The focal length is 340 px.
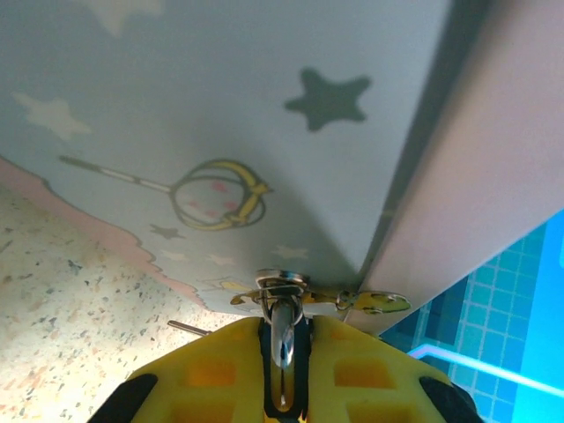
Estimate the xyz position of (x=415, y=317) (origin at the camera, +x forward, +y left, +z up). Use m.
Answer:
(0.634, -0.248, -0.198)

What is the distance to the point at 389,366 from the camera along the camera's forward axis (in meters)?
0.07

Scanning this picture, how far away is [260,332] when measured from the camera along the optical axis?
80mm

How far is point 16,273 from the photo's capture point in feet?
0.28

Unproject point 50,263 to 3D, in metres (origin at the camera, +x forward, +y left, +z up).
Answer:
(0.094, 0.064, -0.014)

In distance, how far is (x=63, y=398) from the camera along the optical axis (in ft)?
0.37

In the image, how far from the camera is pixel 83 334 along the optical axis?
11.4 centimetres

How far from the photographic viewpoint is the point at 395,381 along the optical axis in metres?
0.06

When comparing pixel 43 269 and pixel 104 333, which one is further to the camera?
pixel 104 333

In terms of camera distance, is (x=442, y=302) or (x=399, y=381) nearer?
(x=399, y=381)

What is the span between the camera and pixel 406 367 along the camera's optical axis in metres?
0.07

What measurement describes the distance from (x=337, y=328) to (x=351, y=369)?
0.01 m

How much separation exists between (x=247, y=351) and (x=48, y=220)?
6.3cm

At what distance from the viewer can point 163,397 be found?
56mm

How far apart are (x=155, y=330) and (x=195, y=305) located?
0.126ft

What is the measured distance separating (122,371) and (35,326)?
0.06 meters

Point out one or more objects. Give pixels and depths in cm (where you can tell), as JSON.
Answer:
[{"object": "pastel-blue tin", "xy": [220, 106]}, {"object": "padlock", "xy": [282, 338], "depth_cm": 6.6}]

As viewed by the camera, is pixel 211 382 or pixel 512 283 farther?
pixel 512 283
